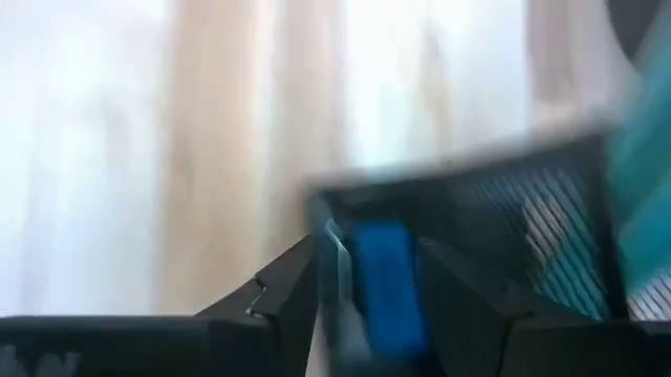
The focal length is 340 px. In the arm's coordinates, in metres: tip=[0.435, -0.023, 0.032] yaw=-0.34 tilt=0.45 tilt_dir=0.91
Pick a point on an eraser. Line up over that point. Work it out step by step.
Eraser: at (383, 278)
Where the gripper would land: (348, 239)
Gap right in the image ≈ 0.013 m
Gap up in the image ≈ -0.015 m
Image right, in the arm's axes = (cos(yaw), sin(yaw)) = (cos(-0.34), sin(-0.34)) = (0.943, -0.333)
Image up, in the arm's axes = (-sin(yaw), cos(yaw)) = (0.333, 0.943)
Move = gap right × image right + gap up × image up = 0.013 × (0.943, -0.333) + (-0.015) × (0.333, 0.943) = (0.007, -0.018) m
Target = tip + move = (0.435, -0.023) + (0.007, -0.018) = (0.442, -0.041) m
Length of the move = √(0.007² + (-0.018)²) = 0.019 m
Lined up already (within 0.02 m)? 0.019 < 0.02, so yes
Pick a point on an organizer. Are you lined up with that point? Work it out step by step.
Organizer: at (545, 209)
Where the gripper would land: (348, 239)
Gap right in the image ≈ 0.098 m
Gap up in the image ≈ 0.013 m
Image right, in the arm's axes = (cos(yaw), sin(yaw)) = (cos(-0.34), sin(-0.34)) = (0.943, -0.333)
Image up, in the arm's axes = (-sin(yaw), cos(yaw)) = (0.333, 0.943)
Move = gap right × image right + gap up × image up = 0.098 × (0.943, -0.333) + 0.013 × (0.333, 0.943) = (0.097, -0.020) m
Target = tip + move = (0.435, -0.023) + (0.097, -0.020) = (0.532, -0.043) m
Length of the move = √(0.097² + (-0.020)²) = 0.099 m
Lined up (within 0.02 m)? 0.099 ≥ 0.02, so no
